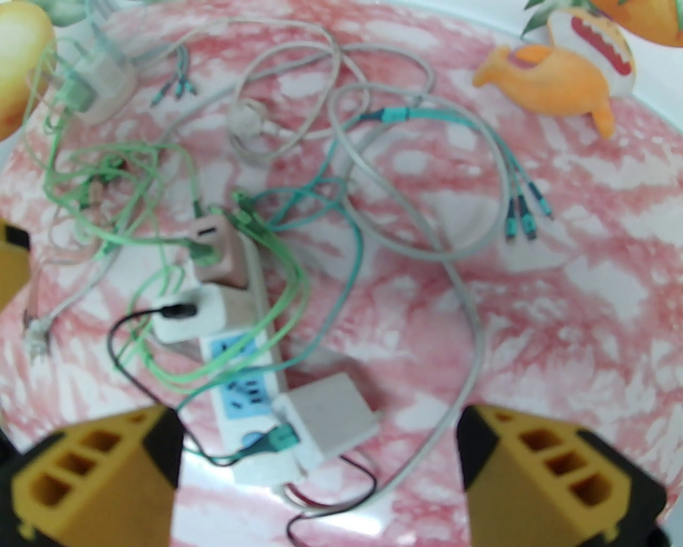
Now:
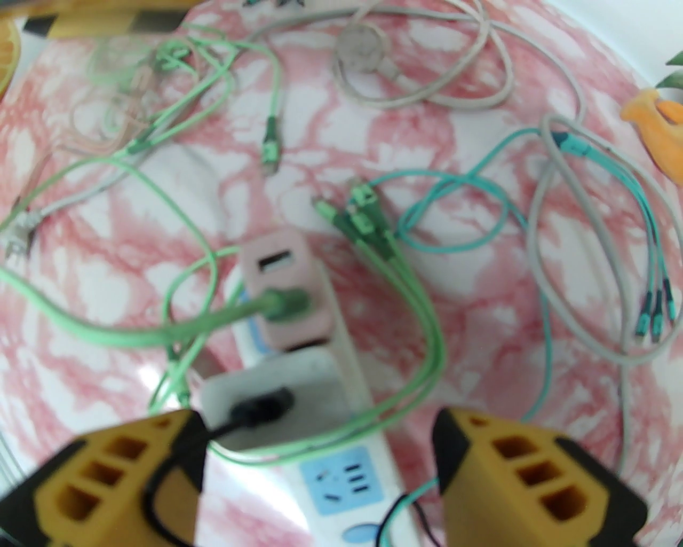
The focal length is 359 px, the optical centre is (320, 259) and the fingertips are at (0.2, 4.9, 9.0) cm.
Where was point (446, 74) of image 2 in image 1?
[311, 114]
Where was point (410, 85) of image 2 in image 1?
[288, 134]
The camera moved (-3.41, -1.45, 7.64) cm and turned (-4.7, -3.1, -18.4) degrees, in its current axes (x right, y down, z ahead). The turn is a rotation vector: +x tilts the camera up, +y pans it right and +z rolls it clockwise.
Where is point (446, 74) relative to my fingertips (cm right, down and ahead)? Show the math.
Same point in image 1: (311, 114)
Lens distortion: too large to triangulate
Estimated depth ~ 19.8 cm
Right of the camera ~ 8.3 cm
Down from the camera ~ -12.1 cm
From the fingertips = (right, down, depth) - fingertips = (8.3, -12.1, 19.8) - (0.2, 4.9, 9.0) = (8.1, -17.0, 10.8) cm
If I closed now, would that point be between the fingertips? no
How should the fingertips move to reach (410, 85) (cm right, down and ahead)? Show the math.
Same point in image 1: (288, 134)
Lens distortion: too large to triangulate
Estimated depth ~ 20.9 cm
Right of the camera ~ 6.0 cm
Down from the camera ~ -11.5 cm
From the fingertips = (right, down, depth) - fingertips = (6.0, -11.5, 20.9) - (0.2, 4.9, 9.0) = (5.8, -16.4, 11.9) cm
If I closed now, would that point be between the fingertips? no
